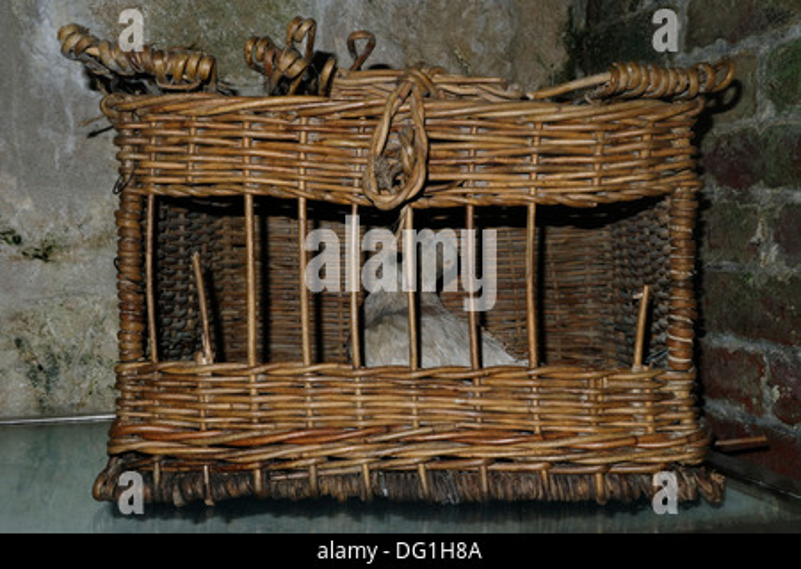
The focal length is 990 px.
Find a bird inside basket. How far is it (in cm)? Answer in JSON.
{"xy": [429, 317], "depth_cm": 102.3}
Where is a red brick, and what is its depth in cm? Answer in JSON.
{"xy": [732, 376], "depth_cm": 102.7}
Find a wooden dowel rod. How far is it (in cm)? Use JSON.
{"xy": [251, 278], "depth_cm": 81.6}
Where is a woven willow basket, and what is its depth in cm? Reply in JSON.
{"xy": [451, 164], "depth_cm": 80.4}
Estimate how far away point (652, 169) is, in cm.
80.6
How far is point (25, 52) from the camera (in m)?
1.097
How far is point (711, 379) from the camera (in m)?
1.059
